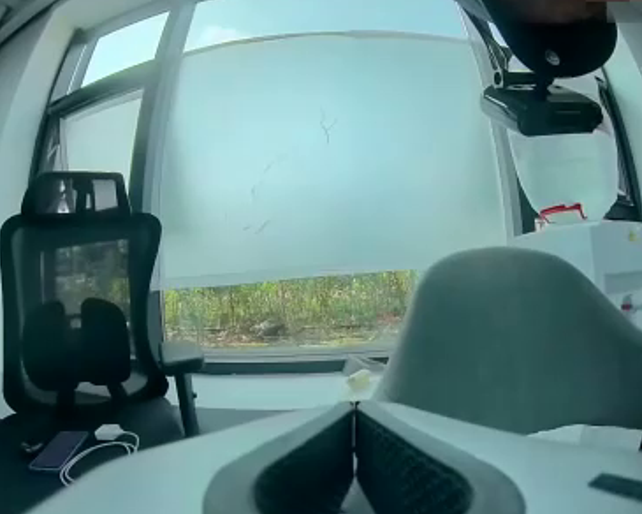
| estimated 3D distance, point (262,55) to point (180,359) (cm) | 138 |
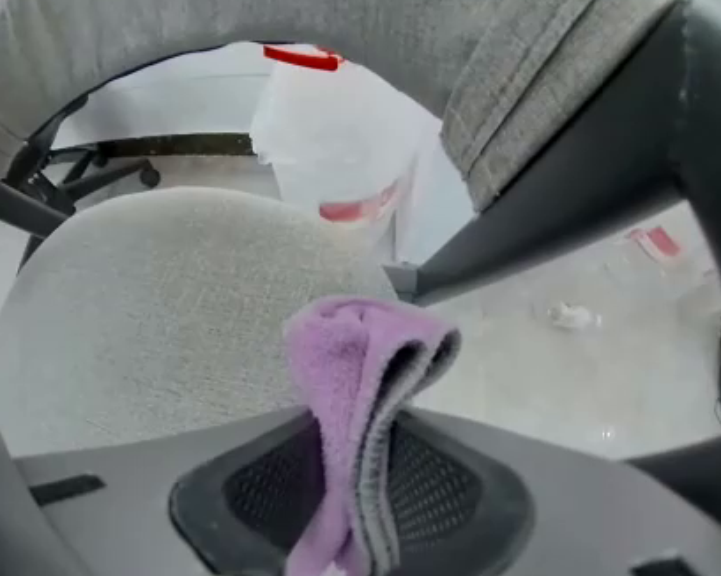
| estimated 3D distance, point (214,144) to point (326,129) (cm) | 69 |
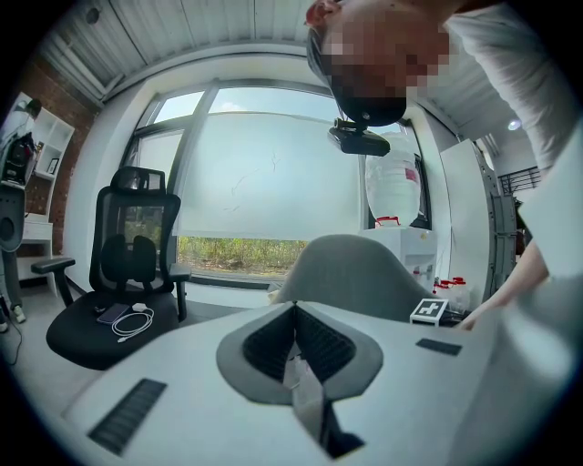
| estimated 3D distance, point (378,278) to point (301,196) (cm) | 90 |
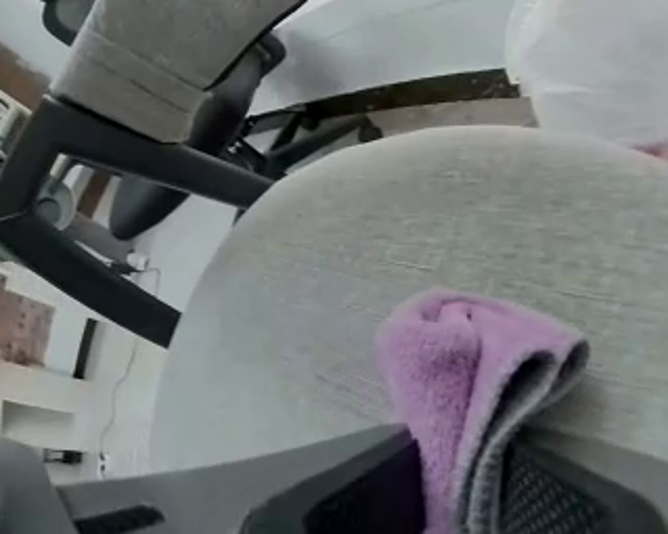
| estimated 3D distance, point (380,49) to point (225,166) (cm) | 71 |
